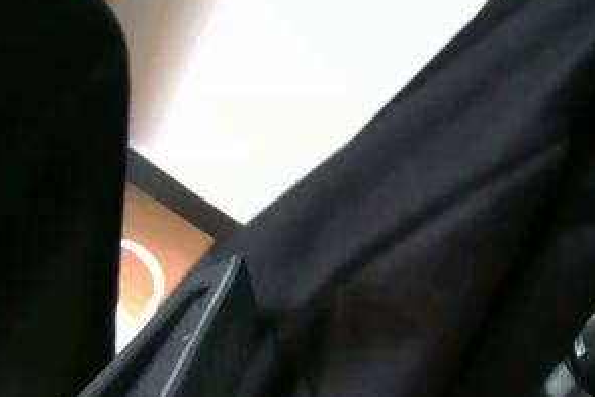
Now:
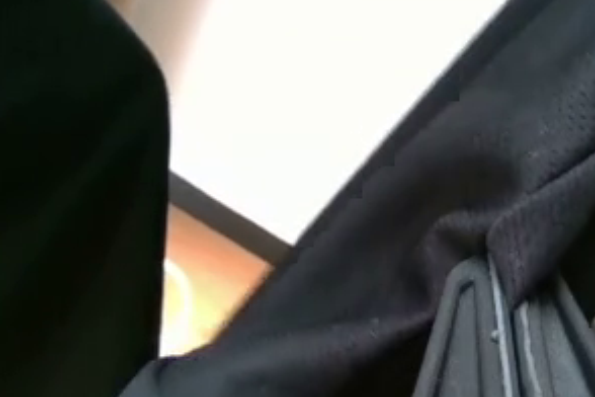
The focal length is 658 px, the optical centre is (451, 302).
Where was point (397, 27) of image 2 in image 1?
[382, 32]
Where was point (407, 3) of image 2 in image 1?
[393, 9]
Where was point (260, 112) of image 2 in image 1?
[243, 109]
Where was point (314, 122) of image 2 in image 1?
[297, 122]
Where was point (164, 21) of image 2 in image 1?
[153, 19]
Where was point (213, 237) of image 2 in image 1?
[191, 232]
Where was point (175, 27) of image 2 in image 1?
[163, 27]
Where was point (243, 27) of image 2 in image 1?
[231, 24]
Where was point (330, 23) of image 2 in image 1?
[317, 25]
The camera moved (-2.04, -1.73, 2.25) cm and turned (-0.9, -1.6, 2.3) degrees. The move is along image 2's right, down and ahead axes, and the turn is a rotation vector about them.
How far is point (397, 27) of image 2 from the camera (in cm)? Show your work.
In image 1: (382, 32)
Lens distortion: small
With the camera's turn undone = (382, 32) rotated by (0.9, 1.6, -2.3) degrees = (389, 23)
Disparity in x = 389 - 397 = -8 px, too small to triangulate
Depth by eye ≈ 152.6 cm
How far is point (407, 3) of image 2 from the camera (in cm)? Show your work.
In image 1: (393, 9)
Lens distortion: small
With the camera's turn undone = (393, 9) rotated by (0.9, 1.6, -2.3) degrees = (399, -1)
Disparity in x = 399 - 407 = -8 px, too small to triangulate
Depth by eye ≈ 149.5 cm
